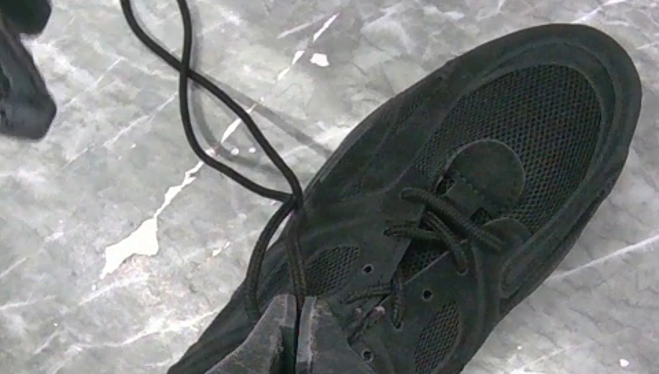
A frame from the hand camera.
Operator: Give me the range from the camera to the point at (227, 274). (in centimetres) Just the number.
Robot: 29.4
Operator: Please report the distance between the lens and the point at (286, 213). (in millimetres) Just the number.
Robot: 287
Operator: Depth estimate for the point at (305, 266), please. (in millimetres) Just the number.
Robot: 221
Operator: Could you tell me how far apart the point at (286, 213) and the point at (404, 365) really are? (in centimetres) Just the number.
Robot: 10.9
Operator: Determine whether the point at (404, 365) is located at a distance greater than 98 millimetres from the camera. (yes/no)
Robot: Yes.
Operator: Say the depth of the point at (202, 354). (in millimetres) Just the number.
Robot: 224
